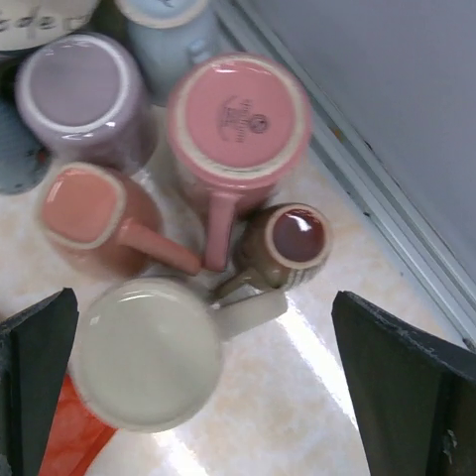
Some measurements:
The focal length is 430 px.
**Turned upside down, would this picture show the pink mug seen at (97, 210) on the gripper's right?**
yes

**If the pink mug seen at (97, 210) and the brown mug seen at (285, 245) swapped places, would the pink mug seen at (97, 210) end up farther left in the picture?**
no

